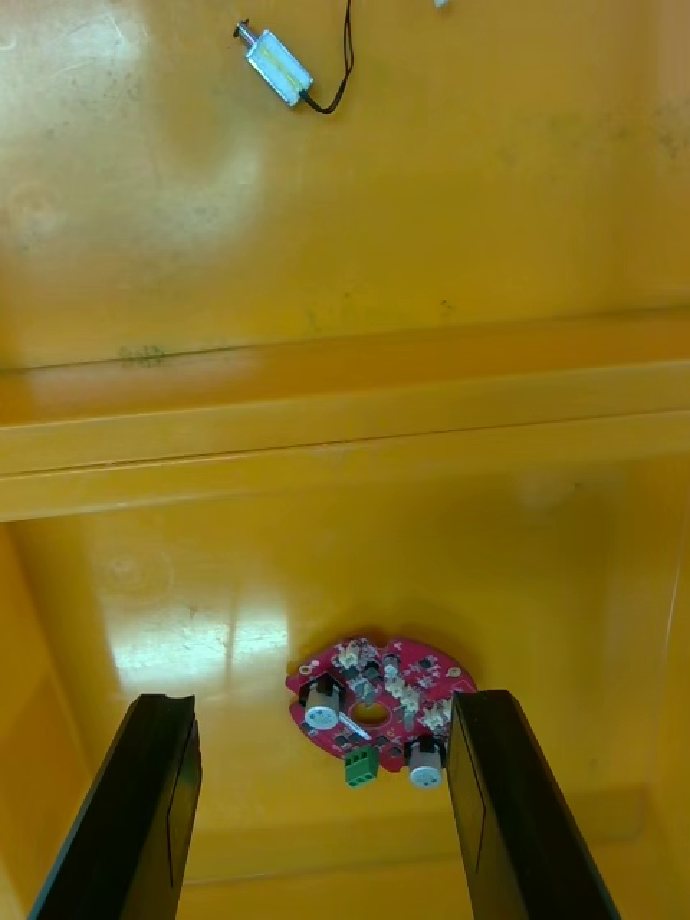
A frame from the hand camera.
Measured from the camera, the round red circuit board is 26 centimetres away.
